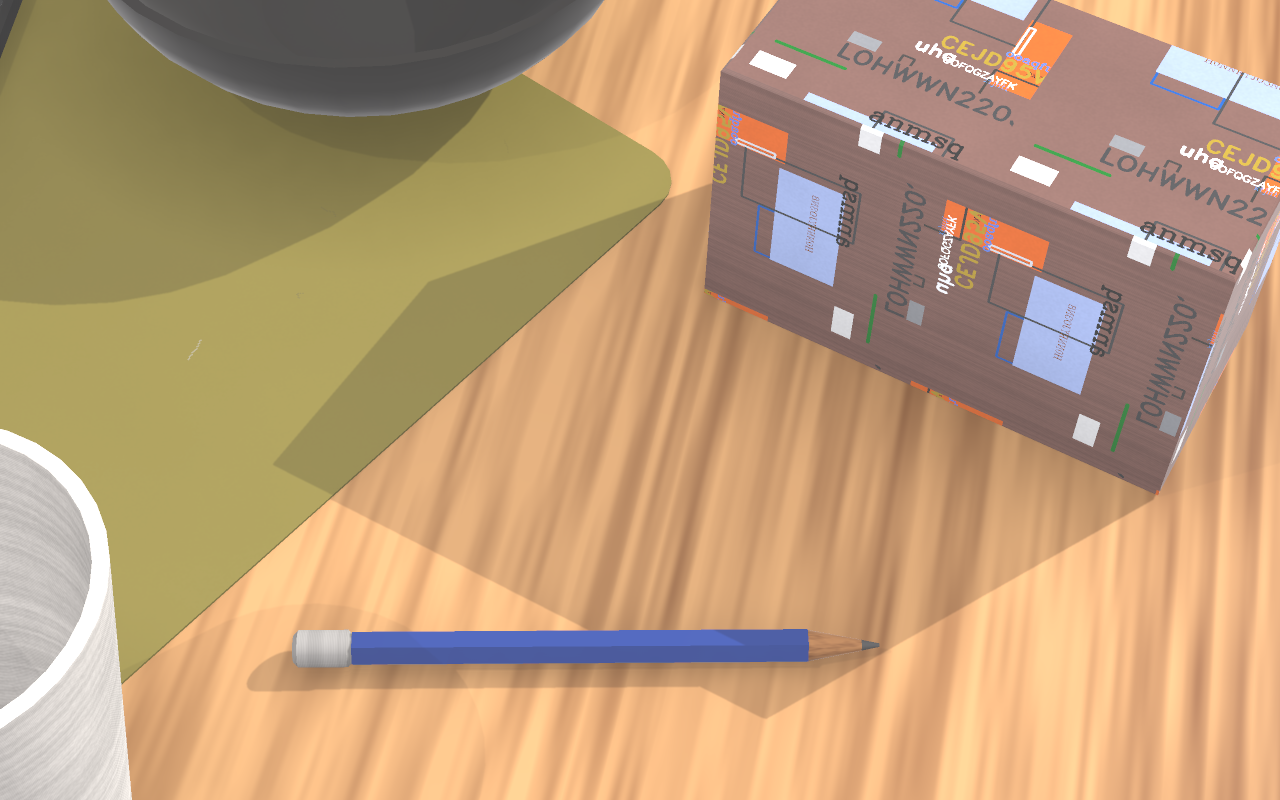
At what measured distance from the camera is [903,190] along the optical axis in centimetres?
47.0

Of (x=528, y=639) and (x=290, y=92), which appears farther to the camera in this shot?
(x=290, y=92)

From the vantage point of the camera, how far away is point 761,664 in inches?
18.42

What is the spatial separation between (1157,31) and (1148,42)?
0.12 metres

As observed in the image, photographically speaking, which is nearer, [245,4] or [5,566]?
[5,566]

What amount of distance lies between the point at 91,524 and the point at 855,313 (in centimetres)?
20.2

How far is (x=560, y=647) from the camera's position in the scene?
0.46 metres

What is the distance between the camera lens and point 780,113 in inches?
18.64

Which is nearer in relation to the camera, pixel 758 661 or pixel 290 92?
pixel 758 661

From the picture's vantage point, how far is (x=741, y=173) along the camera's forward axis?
0.49 meters

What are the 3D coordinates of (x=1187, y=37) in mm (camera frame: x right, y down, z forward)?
(150, -99, 595)

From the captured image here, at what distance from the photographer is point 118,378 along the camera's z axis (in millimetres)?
511

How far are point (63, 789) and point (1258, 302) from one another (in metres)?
0.31

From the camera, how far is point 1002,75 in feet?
1.55

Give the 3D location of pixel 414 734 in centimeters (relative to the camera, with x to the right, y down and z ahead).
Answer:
(-4.7, 7.0, 45.5)

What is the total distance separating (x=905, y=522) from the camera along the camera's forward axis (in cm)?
49.2

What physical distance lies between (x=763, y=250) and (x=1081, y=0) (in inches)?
6.03

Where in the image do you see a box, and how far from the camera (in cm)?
(1001, 211), 45.9 cm
